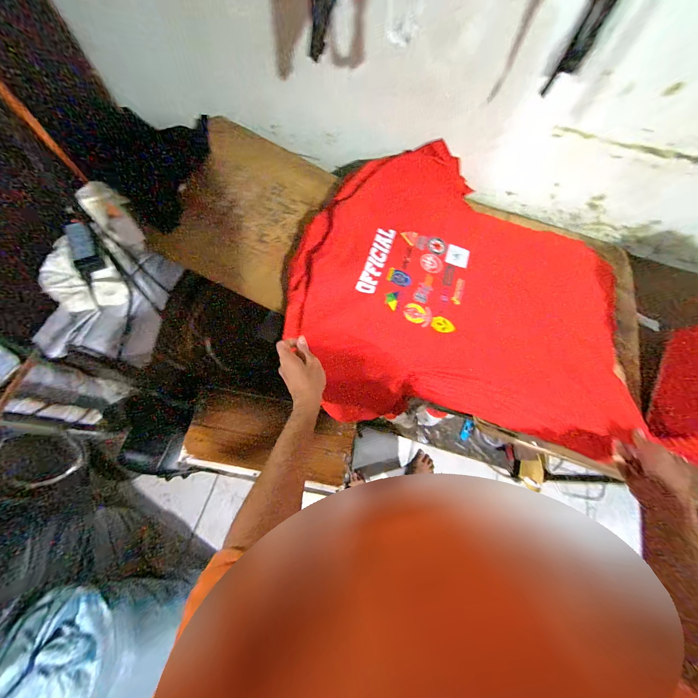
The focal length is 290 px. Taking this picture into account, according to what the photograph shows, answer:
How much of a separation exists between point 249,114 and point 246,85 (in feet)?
0.205

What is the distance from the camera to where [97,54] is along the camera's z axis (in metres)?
0.679

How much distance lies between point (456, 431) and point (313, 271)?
933 millimetres

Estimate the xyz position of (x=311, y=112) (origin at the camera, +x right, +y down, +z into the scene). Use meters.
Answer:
(-0.102, -0.647, 0.804)

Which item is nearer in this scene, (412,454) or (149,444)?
(149,444)

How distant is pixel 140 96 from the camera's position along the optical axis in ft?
2.430

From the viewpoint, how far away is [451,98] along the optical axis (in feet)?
2.184

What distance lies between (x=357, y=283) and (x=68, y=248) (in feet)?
2.175

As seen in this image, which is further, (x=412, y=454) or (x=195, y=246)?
(x=412, y=454)

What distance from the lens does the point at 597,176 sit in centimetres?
69.3

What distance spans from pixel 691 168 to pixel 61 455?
73.76 inches

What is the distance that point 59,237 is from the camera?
2.176ft

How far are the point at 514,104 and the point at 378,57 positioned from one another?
316 mm

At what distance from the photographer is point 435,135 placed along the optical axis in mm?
745

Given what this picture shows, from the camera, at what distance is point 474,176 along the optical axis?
31.50 inches

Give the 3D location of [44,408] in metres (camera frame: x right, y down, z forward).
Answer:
(-1.141, 0.224, 1.100)

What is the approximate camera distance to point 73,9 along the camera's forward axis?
2.031 feet

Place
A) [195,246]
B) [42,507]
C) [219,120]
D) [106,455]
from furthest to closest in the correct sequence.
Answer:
[106,455] > [42,507] > [219,120] > [195,246]

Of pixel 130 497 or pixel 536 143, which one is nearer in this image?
pixel 536 143

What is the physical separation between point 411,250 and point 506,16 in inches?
16.67

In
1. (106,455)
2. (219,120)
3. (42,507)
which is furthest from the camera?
(106,455)

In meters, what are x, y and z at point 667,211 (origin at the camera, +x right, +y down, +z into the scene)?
(0.834, -0.360, 0.768)

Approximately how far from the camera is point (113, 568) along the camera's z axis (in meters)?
0.994
